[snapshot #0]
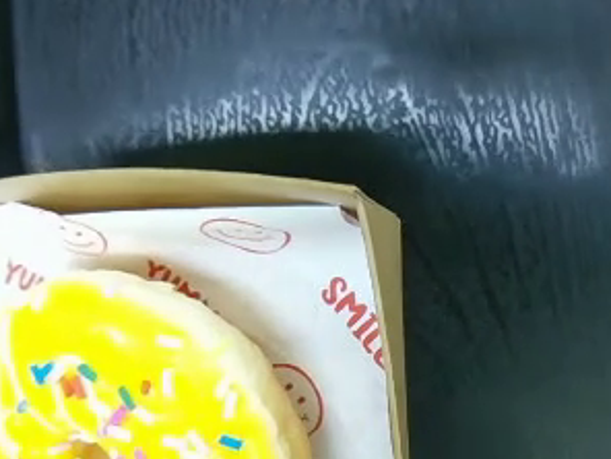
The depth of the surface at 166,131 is 23.3 centimetres.
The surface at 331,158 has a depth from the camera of 22.4 centimetres.
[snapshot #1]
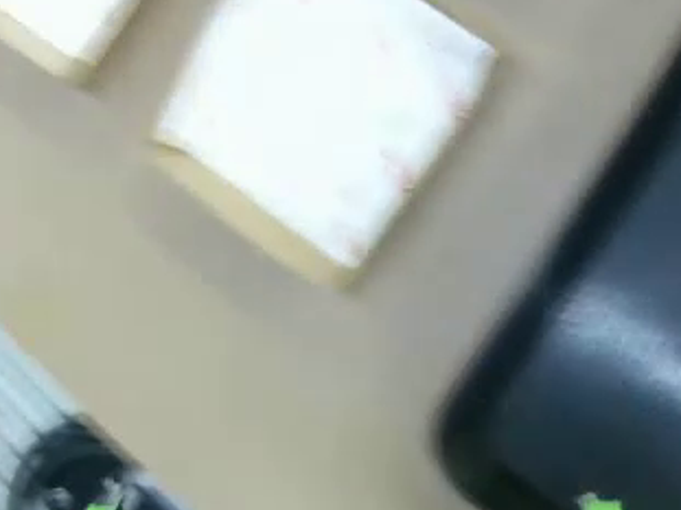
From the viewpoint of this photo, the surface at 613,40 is 36.0 centimetres away.
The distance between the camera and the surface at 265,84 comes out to 41.1 centimetres.
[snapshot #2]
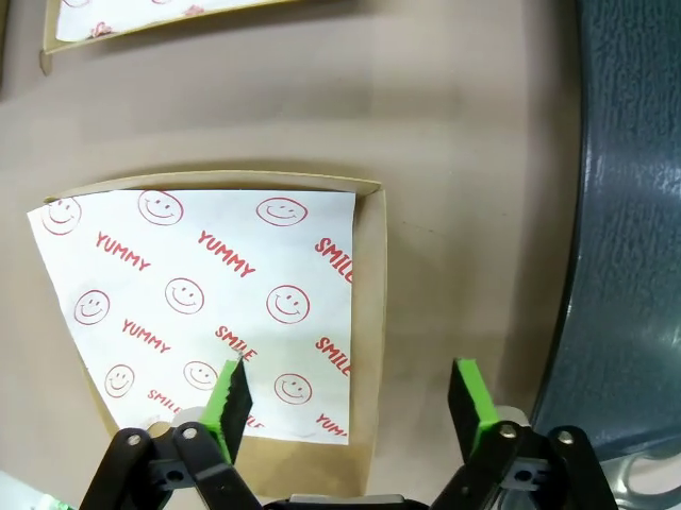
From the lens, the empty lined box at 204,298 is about 15.7 centimetres away.
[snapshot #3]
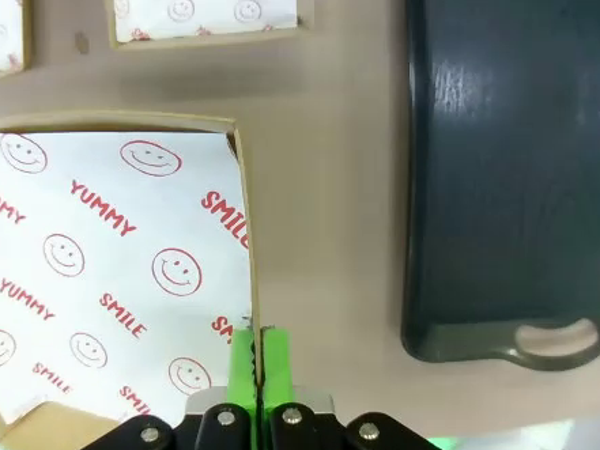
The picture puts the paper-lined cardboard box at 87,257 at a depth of 15.0 centimetres.
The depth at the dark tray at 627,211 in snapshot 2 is 12.8 centimetres.
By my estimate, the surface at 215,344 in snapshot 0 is 14.3 centimetres from the camera.
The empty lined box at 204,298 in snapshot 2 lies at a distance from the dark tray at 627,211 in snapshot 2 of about 18.4 centimetres.
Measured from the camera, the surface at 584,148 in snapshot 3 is 33.3 centimetres away.
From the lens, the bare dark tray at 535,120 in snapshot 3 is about 32.7 centimetres away.
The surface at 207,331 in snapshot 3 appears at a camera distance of 15.4 centimetres.
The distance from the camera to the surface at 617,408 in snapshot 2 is 16.1 centimetres.
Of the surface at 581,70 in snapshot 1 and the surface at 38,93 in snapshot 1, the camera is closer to the surface at 581,70 in snapshot 1.
